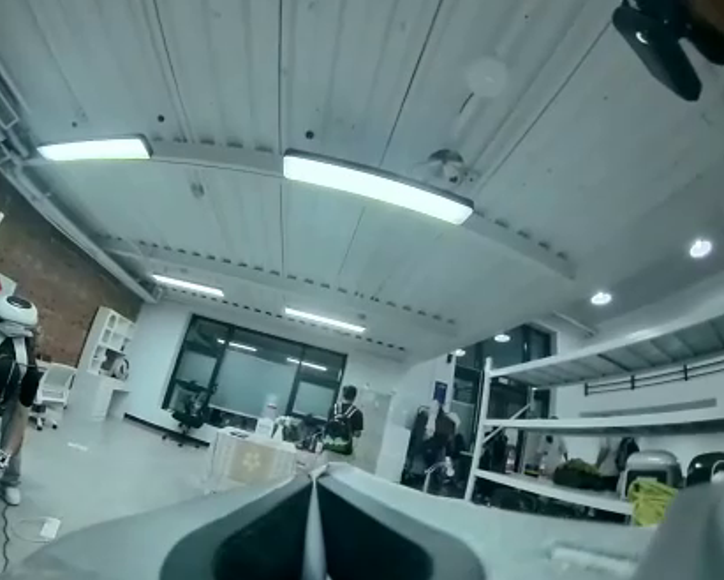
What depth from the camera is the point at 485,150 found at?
5.307 ft

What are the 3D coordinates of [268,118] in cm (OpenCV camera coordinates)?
(-56.1, -115.8, 160.0)

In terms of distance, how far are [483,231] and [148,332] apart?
566.1cm

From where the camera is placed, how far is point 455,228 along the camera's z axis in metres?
2.03

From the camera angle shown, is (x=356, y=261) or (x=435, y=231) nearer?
(x=435, y=231)

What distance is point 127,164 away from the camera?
1.89 m

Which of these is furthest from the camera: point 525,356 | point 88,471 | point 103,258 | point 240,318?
point 525,356

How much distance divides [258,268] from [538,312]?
3377 mm

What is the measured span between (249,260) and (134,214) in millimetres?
1584

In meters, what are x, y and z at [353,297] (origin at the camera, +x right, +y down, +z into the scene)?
(-0.116, 0.095, 3.697)

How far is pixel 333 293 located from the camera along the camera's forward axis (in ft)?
12.01

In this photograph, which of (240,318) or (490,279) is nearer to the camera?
(490,279)

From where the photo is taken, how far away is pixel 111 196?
7.435 ft

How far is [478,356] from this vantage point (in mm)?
6385

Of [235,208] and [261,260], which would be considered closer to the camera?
[235,208]

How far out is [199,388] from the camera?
4.18 meters

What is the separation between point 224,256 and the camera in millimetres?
3259

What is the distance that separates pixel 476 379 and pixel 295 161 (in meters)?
6.26

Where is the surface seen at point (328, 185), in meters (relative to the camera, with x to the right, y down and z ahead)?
(-0.188, -0.642, 1.622)

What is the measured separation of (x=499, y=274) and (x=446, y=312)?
1.11 metres

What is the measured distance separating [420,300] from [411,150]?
207.9 centimetres

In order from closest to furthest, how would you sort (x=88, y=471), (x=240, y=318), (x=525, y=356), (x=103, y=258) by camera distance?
(x=88, y=471), (x=103, y=258), (x=240, y=318), (x=525, y=356)

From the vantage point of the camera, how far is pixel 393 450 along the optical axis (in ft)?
14.06
